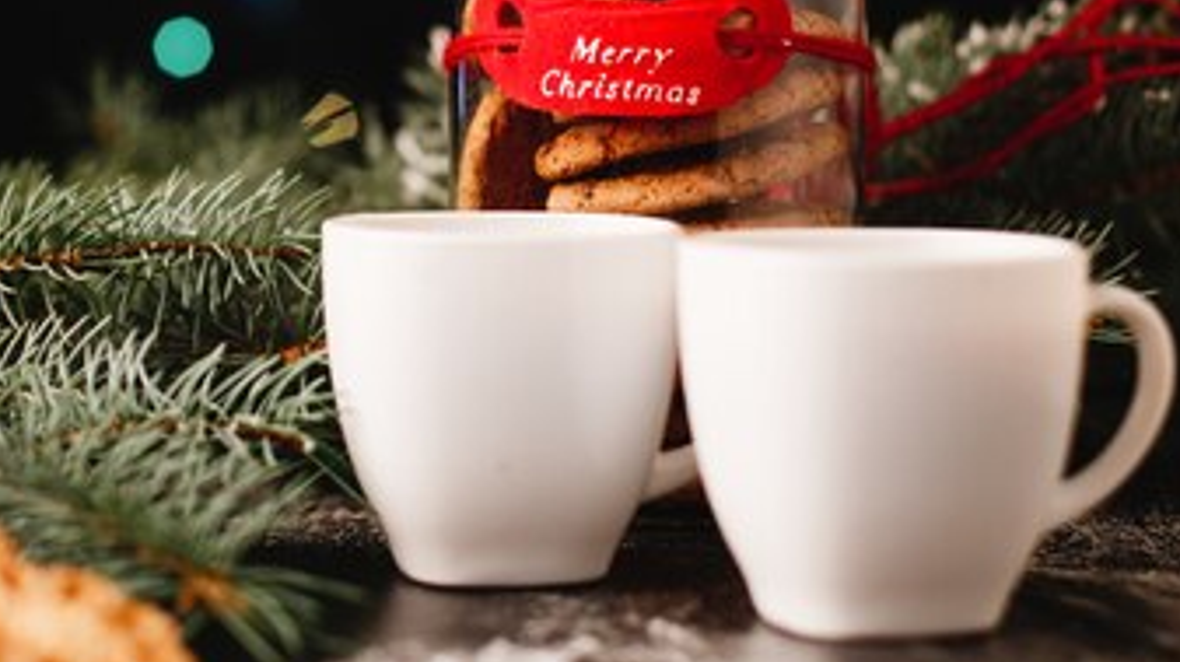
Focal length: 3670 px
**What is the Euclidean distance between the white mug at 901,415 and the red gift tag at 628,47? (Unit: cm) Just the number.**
13

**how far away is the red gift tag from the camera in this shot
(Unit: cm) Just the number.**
84

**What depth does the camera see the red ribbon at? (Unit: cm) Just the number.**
103

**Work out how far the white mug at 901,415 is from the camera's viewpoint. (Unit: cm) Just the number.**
74

